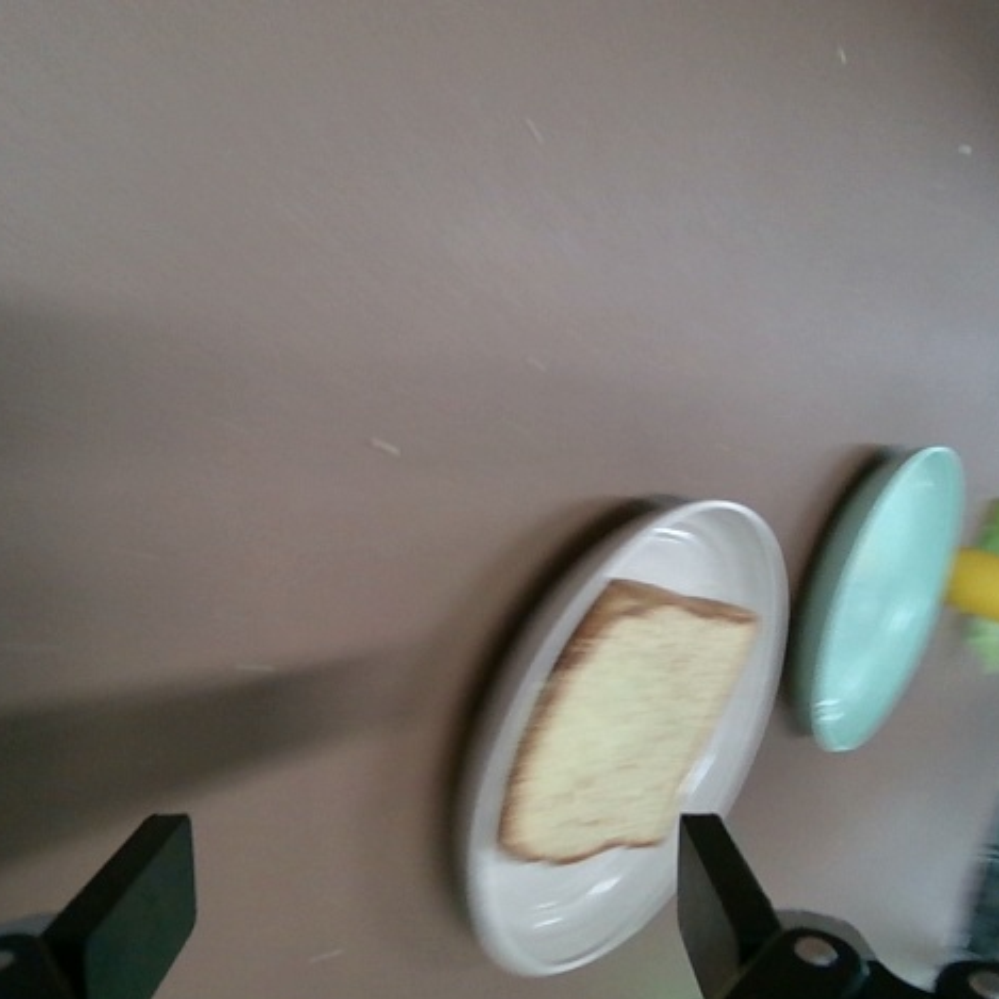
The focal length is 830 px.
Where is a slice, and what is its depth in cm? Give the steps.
Location: (627, 712)
Endpoints: (560, 862), (680, 596)
Apparent size = √((680 - 560)² + (862 - 596)²) = 292 px
Actual size ≈ 11.4 cm
Depth = focal length × actual size / apparent size = 830 × 11.4 / 292 = 32.4 cm
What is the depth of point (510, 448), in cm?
26.1
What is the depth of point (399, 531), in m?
0.238
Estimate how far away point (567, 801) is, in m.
0.305
